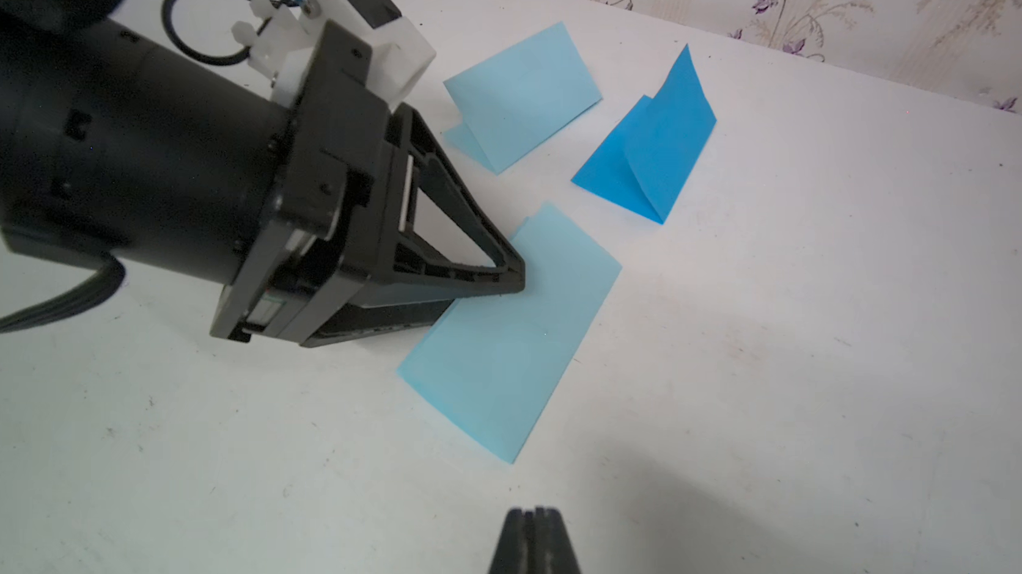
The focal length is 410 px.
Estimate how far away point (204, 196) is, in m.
0.111
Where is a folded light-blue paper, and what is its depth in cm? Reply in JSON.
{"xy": [505, 339], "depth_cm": 20.5}
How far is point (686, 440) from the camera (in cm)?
17.9
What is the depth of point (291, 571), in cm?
14.9
